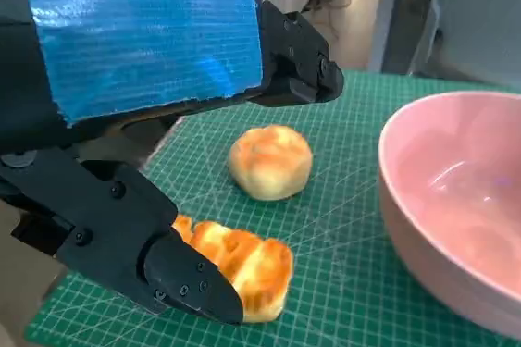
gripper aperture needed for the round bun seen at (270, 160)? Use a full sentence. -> The true width of the round bun seen at (270, 160) is 7.8 cm.
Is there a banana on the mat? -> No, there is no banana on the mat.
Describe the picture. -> A black gripper with blue tape on it is over a green gridded mat that holds two bread-like items and a pink bowl.
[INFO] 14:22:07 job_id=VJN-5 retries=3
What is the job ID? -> The job ID is VJN-5.
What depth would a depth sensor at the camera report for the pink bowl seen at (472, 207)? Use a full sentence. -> The pink bowl seen at (472, 207) lies at roughly 31.6 cm from the camera.
